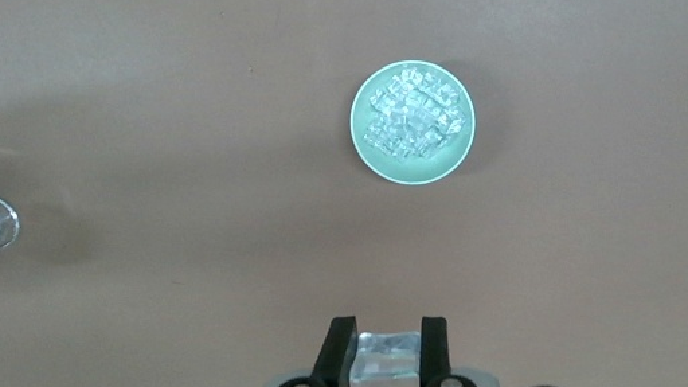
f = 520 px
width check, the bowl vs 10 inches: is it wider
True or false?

False.

